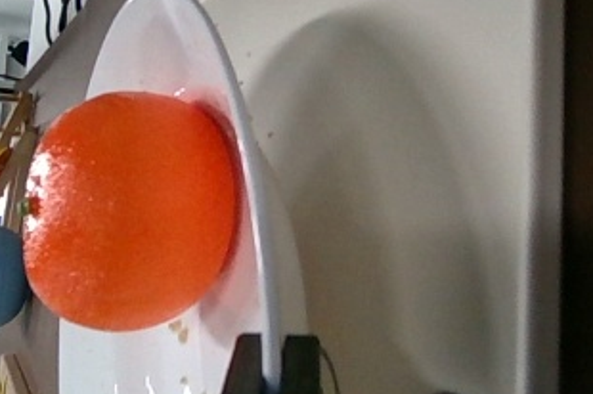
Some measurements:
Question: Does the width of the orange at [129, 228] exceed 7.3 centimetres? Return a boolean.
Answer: False

